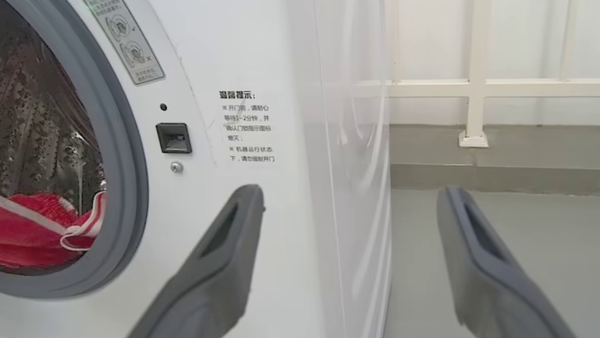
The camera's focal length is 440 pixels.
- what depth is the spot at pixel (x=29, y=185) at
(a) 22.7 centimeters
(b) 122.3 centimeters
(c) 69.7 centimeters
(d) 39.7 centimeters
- (c)
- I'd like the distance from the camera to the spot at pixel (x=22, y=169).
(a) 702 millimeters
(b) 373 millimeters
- (a)
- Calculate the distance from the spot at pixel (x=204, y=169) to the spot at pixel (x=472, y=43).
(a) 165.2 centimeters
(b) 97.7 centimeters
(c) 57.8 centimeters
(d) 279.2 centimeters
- (b)
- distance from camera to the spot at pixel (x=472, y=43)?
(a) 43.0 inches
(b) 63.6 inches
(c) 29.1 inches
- (a)
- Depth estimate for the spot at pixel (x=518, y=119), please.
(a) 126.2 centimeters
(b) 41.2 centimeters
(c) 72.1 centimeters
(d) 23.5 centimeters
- (a)
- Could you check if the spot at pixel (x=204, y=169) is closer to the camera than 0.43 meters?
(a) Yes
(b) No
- (a)
